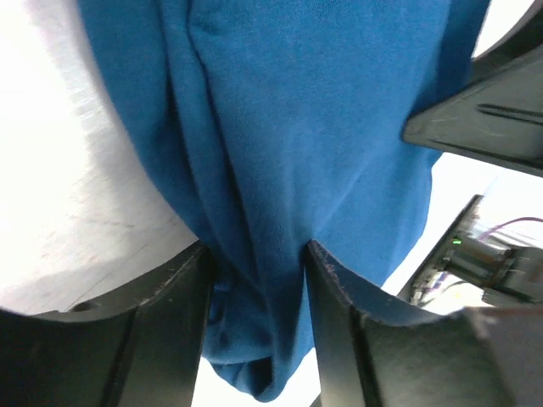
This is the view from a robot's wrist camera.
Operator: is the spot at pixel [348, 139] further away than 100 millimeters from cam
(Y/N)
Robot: Y
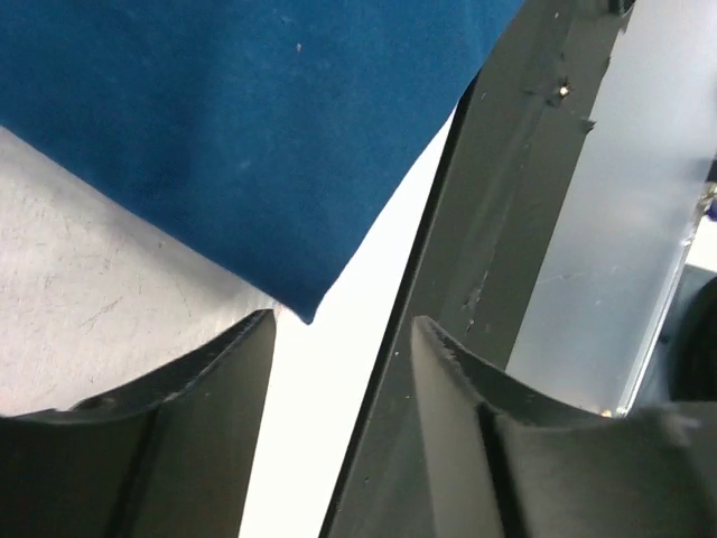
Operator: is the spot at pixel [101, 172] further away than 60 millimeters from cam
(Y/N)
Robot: Y
